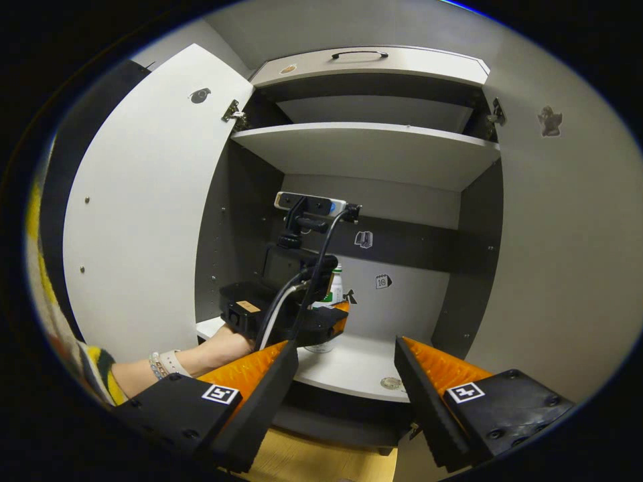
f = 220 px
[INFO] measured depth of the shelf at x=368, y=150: 35 cm
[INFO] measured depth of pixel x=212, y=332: 36 cm
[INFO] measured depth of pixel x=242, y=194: 46 cm
